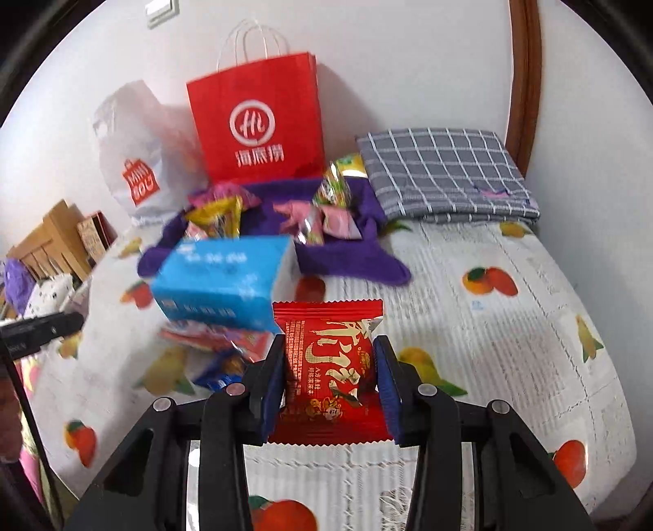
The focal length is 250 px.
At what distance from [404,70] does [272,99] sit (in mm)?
280

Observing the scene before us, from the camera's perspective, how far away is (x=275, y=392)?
3.22 inches

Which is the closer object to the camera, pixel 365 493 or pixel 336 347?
pixel 336 347

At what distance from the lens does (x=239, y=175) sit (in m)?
0.440

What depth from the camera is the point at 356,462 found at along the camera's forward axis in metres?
0.151

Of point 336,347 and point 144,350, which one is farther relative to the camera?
point 144,350

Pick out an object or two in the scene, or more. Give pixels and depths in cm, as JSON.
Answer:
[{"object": "folded grey checked cloth", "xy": [445, 175], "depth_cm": 40.3}, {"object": "red snack packet", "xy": [327, 367], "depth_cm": 9.9}, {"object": "fruit-print cover", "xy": [510, 326], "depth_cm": 22.1}]

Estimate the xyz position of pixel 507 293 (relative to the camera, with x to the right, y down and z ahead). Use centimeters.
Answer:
(21.5, 1.9, 25.4)

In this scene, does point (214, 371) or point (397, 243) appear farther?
point (397, 243)

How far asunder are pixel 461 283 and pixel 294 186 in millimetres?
328

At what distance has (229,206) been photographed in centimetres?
34.1

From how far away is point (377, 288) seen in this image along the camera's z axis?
28.0cm

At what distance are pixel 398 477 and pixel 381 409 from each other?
0.357 ft

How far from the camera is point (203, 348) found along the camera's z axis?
0.705 ft

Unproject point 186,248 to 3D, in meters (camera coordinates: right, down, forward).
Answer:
(-0.174, -0.035, 0.265)

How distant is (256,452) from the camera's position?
6.22 inches

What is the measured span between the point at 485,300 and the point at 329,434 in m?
0.245

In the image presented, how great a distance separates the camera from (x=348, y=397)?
0.304ft
